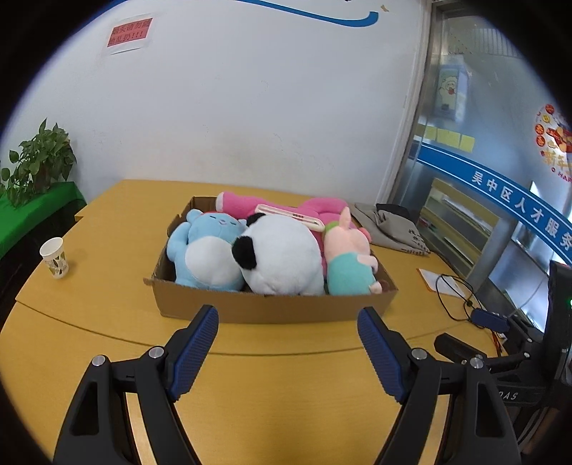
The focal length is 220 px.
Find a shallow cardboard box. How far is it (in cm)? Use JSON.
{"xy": [177, 300], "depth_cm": 29.1}
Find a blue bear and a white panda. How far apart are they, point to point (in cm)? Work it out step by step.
Blue bear: pixel (199, 247), depth ≈ 32.8 cm
White panda: pixel (277, 254), depth ≈ 31.4 cm
Gap across the image ≈ 12.2 cm
Depth gap = 32.8 − 31.4 = 1.4 cm
Straight-line distance = √(gap across the image² + depth gap²) = √(12.2² + 1.4²) = 12.3 cm
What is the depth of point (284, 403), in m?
0.23
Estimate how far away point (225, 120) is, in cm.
75.5
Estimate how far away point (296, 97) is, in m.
0.75
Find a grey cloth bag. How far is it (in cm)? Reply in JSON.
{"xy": [392, 231], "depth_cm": 72.7}
